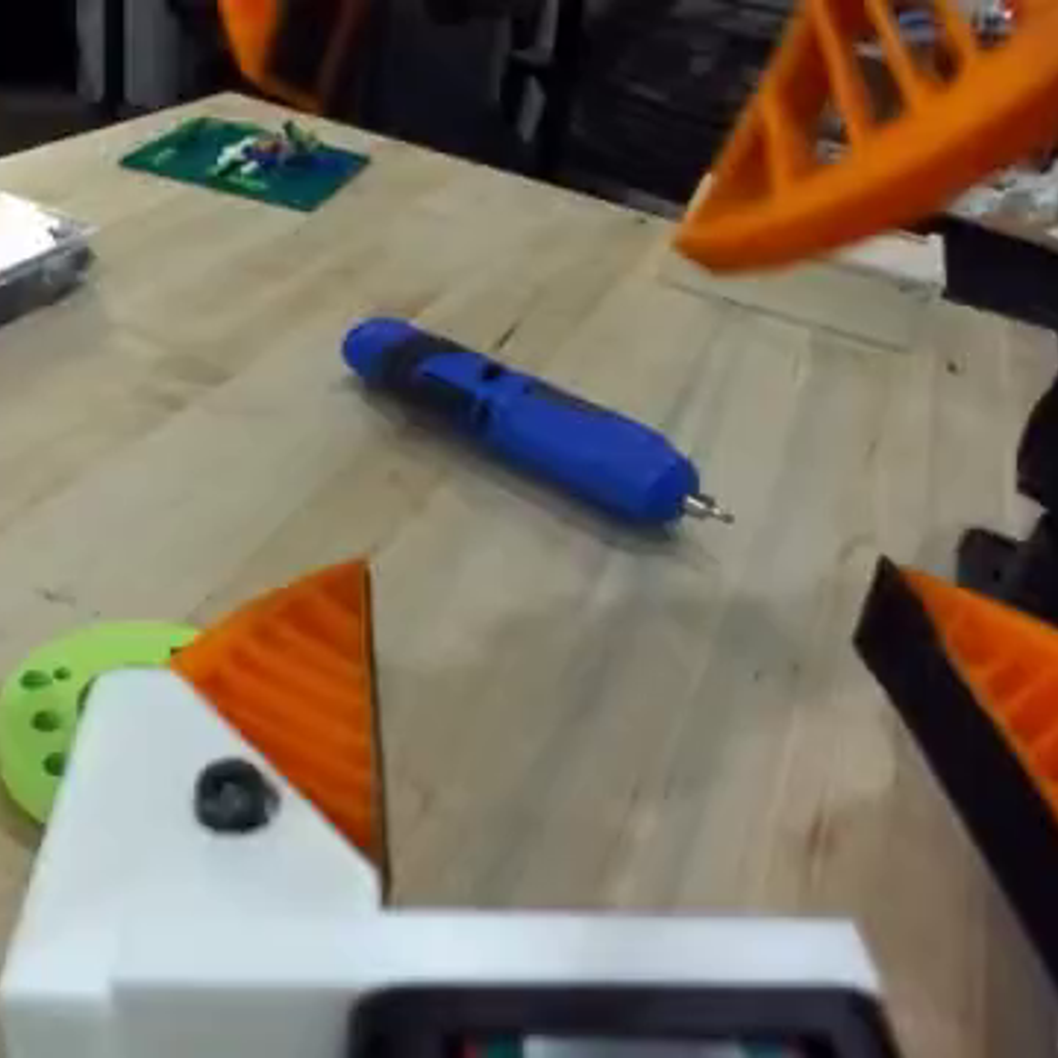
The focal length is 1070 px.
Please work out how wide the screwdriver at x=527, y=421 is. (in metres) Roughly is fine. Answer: Probably around 0.04m.
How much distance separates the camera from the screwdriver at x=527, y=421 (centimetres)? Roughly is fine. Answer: Roughly 51cm from the viewpoint.
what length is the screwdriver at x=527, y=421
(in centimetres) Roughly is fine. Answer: 21cm or so.
